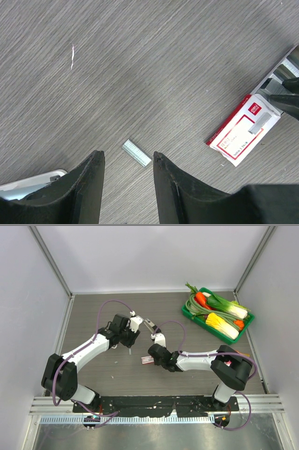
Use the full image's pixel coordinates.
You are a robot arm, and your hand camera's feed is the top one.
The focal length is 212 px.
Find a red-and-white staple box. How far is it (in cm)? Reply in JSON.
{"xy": [242, 131], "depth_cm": 21.6}
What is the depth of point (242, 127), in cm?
21.5
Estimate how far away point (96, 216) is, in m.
0.11
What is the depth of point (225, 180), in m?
0.24
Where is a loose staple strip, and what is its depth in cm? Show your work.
Pixel: (137, 153)
Edge pixels: (124, 142), (148, 164)
Apparent span = √((148 - 124)² + (164 - 142)²) = 33 px
True span ≈ 3.6 cm
Depth = focal length · true span / apparent span = 212 · 3.6 / 33 = 23.1 cm
